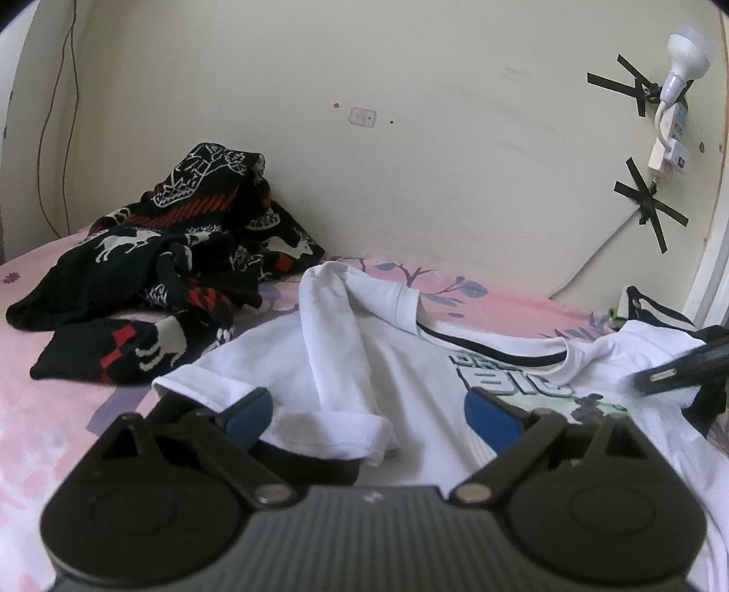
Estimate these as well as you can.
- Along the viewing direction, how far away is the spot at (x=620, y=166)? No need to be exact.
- 41 centimeters
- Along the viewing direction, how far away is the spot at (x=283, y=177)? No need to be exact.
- 44 centimeters
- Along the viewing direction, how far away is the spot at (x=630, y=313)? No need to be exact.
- 45 centimeters
